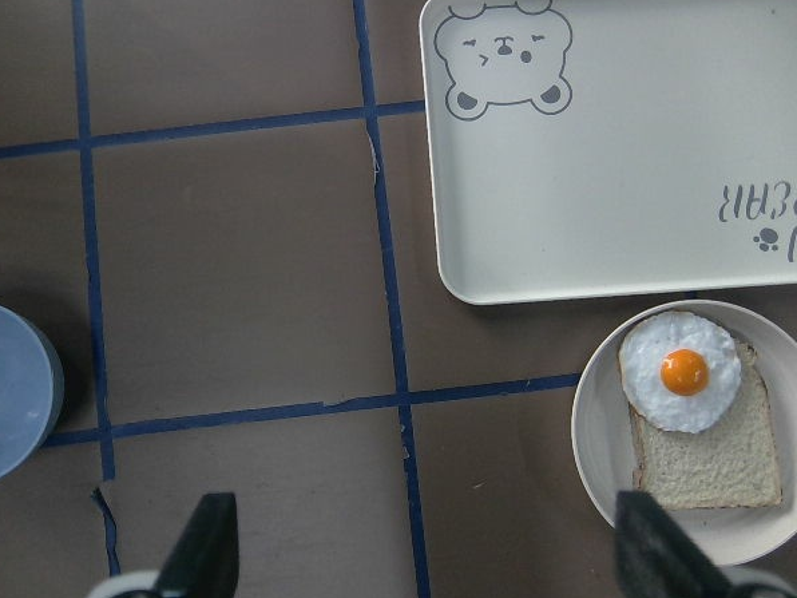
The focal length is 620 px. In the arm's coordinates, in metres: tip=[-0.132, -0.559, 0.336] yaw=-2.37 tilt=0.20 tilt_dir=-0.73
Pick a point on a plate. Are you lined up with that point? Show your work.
Plate: at (736, 537)
Spot straight below the gripper: (395, 395)
Gap right in the image ≈ 0.258 m
Gap up in the image ≈ -0.107 m
Image right, in the arm's axes = (cos(yaw), sin(yaw)) = (cos(-2.37), sin(-2.37)) = (-0.717, -0.697)
Image up, in the arm's axes = (-sin(yaw), cos(yaw)) = (0.697, -0.717)
Move = gap right × image right + gap up × image up = 0.258 × (-0.717, -0.697) + (-0.107) × (0.697, -0.717) = (-0.260, -0.103) m
Goal = tip + move = (-0.132, -0.559) + (-0.260, -0.103) = (-0.392, -0.662) m
Distance to move = √((-0.260)² + (-0.103)²) = 0.280 m
Lined up (within 0.02 m)? 0.280 ≥ 0.02, so no
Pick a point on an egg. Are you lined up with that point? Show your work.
Egg: at (679, 364)
Spot straight below the gripper: (395, 395)
Gap right in the image ≈ 0.211 m
Gap up in the image ≈ 0.025 m
Image right, in the arm's axes = (cos(yaw), sin(yaw)) = (cos(-2.37), sin(-2.37)) = (-0.717, -0.697)
Image up, in the arm's axes = (-sin(yaw), cos(yaw)) = (0.697, -0.717)
Move = gap right × image right + gap up × image up = 0.211 × (-0.717, -0.697) + 0.025 × (0.697, -0.717) = (-0.134, -0.165) m
Goal = tip + move = (-0.132, -0.559) + (-0.134, -0.165) = (-0.266, -0.724) m
Distance to move = √((-0.134)² + (-0.165)²) = 0.213 m
Lined up (within 0.02 m)? 0.213 ≥ 0.02, so no
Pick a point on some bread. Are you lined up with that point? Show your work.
Bread: at (724, 464)
Spot straight below the gripper: (395, 395)
Gap right in the image ≈ 0.248 m
Gap up in the image ≈ -0.052 m
Image right, in the arm's axes = (cos(yaw), sin(yaw)) = (cos(-2.37), sin(-2.37)) = (-0.717, -0.697)
Image up, in the arm's axes = (-sin(yaw), cos(yaw)) = (0.697, -0.717)
Move = gap right × image right + gap up × image up = 0.248 × (-0.717, -0.697) + (-0.052) × (0.697, -0.717) = (-0.214, -0.136) m
Goal = tip + move = (-0.132, -0.559) + (-0.214, -0.136) = (-0.346, -0.695) m
Distance to move = √((-0.214)² + (-0.136)²) = 0.254 m
Lined up (within 0.02 m)? 0.254 ≥ 0.02, so no
